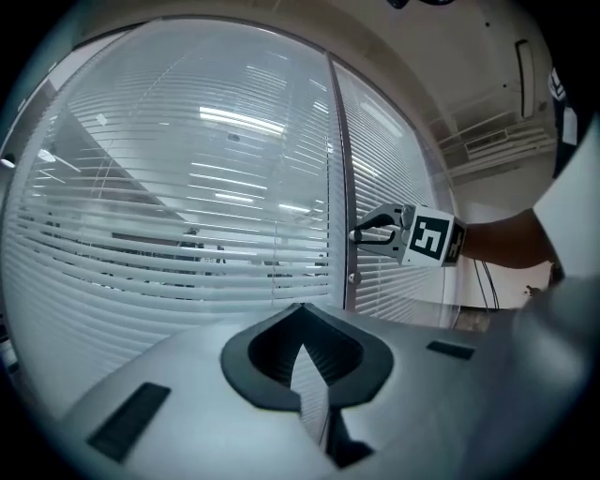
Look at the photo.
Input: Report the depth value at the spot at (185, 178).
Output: 0.186 m
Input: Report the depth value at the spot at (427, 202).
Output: 0.641 m
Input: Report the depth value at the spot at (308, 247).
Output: 0.282 m
